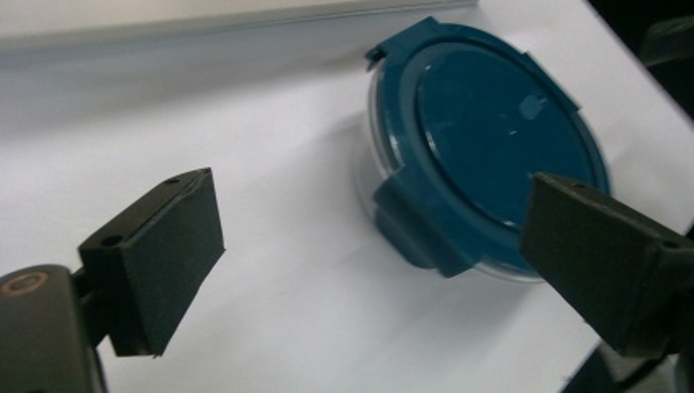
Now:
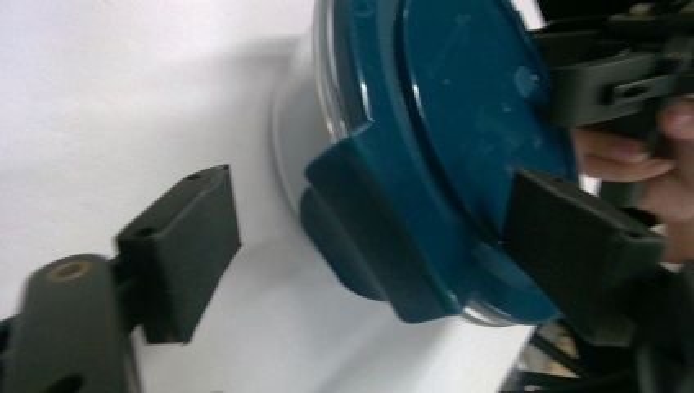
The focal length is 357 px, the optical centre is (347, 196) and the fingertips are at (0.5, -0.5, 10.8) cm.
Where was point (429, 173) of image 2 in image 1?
[447, 185]
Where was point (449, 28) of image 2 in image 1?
[455, 90]
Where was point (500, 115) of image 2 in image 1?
[508, 137]
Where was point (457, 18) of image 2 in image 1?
[463, 80]
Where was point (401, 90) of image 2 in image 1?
[422, 143]
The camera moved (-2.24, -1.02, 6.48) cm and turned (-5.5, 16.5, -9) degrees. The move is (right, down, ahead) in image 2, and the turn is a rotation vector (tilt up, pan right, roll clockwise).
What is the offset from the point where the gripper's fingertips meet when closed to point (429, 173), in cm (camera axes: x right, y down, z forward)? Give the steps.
In image 1: (447, 185)
Lens distortion: small
Corrected for the turn = (447, 185) rotated by (5.5, -16.5, 9) degrees = (345, 159)
Disparity in x = 345 − 429 = -84 px
Pixels from centre = 345 − 347 = -2 px
Depth = (focal length × move right − pixels from centre × move ahead) ÷ disparity = (357 × (-2.24) − (-2) × 6.48) ÷ (-84) = (-799.68 − (-12.96)) ÷ (-84) = -786.72 ÷ (-84) = 9.4 cm
Right of the camera = (x − centre x) × depth ÷ focal length = (429 − 347) × 9.4 ÷ 357 = 2.2 cm
Down from the camera = (y − centre y) × depth ÷ focal length = (173 − 196) × 9.4 ÷ 357 = -0.6 cm
From the fingertips = (right, down, depth) − fingertips = (2.2, -0.6, 9.4) − (0.5, -0.5, 10.8) = (1.7, -0.1, -1.4) cm
Between the fingers? yes
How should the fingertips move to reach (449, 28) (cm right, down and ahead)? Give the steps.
In image 1: (455, 90)
Lens distortion: small
Corrected for the turn = (455, 90) rotated by (5.5, -16.5, 9) degrees = (368, 68)
Disparity in x = 368 − 449 = -81 px
Pixels from centre = 368 − 347 = 21 px
Depth = (focal length × move right − pixels from centre × move ahead) ÷ disparity = (357 × (-2.24) − 21 × 6.48) ÷ (-81) = (-799.68 − 136.08) ÷ (-81) = -935.76 ÷ (-81) = 11.6 cm
Right of the camera = (x − centre x) × depth ÷ focal length = (449 − 347) × 11.6 ÷ 357 = 3.3 cm
Down from the camera = (y − centre y) × depth ÷ focal length = (28 − 196) × 11.6 ÷ 357 = -5.5 cm
From the fingertips = (right, down, depth) − fingertips = (3.3, -5.5, 11.6) − (0.5, -0.5, 10.8) = (2.8, -5.0, 0.8) cm
Between the fingers? no
